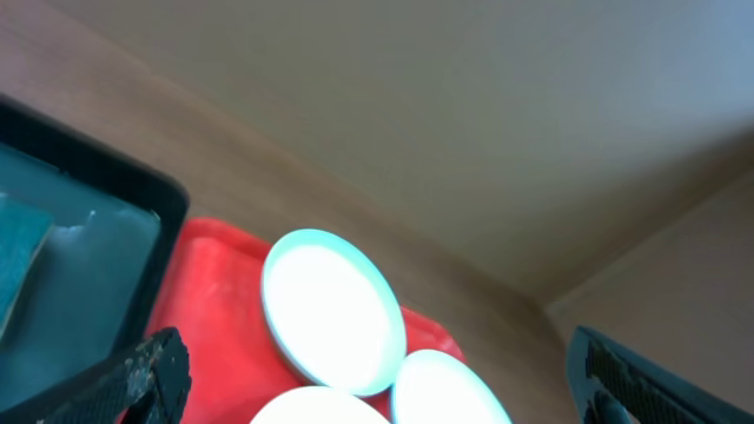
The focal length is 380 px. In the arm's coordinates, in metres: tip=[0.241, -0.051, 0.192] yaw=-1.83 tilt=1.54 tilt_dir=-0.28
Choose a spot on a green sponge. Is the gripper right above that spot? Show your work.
Green sponge: at (25, 219)
Spot straight below the gripper: below the picture
Gap right in the picture ≈ -0.138 m
Gap up in the picture ≈ 0.136 m
Picture right, in the arm's axes = (cos(yaw), sin(yaw)) = (cos(-1.83), sin(-1.83)) = (-0.256, -0.967)
Picture up, in the arm's axes = (-sin(yaw), cos(yaw)) = (0.967, -0.256)
Move = gap right × picture right + gap up × picture up = -0.138 × (-0.256, -0.967) + 0.136 × (0.967, -0.256) = (0.167, 0.099) m
Target = tip + move = (0.241, -0.051) + (0.167, 0.099) = (0.408, 0.048) m
Distance to move = √(0.167² + 0.099²) = 0.194 m
Lined up (within 0.02 m)? 0.194 ≥ 0.02, so no
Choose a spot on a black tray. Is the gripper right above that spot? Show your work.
Black tray: at (32, 134)
Spot straight below the gripper: below the picture
Gap right in the picture ≈ -0.191 m
Gap up in the picture ≈ 0.212 m
Picture right, in the arm's axes = (cos(yaw), sin(yaw)) = (cos(-1.83), sin(-1.83)) = (-0.256, -0.967)
Picture up, in the arm's axes = (-sin(yaw), cos(yaw)) = (0.967, -0.256)
Move = gap right × picture right + gap up × picture up = -0.191 × (-0.256, -0.967) + 0.212 × (0.967, -0.256) = (0.254, 0.130) m
Target = tip + move = (0.241, -0.051) + (0.254, 0.130) = (0.495, 0.079) m
Distance to move = √(0.254² + 0.130²) = 0.285 m
Lined up (within 0.02 m)? 0.285 ≥ 0.02, so no
